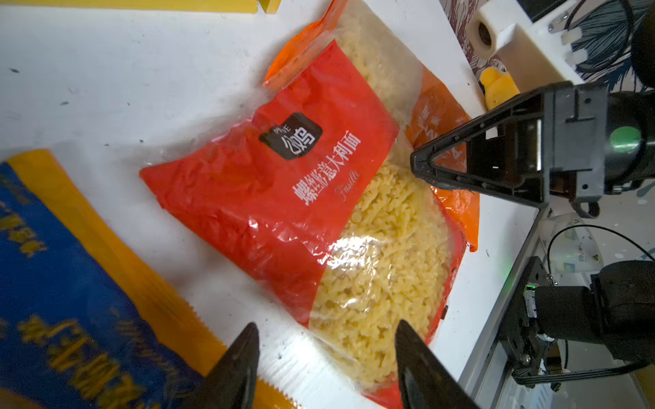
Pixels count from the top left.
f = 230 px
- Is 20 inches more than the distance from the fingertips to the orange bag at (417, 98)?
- yep
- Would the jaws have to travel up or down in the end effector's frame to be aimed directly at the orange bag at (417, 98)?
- up
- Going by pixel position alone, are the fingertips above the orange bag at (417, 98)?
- nope
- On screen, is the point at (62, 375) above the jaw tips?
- nope
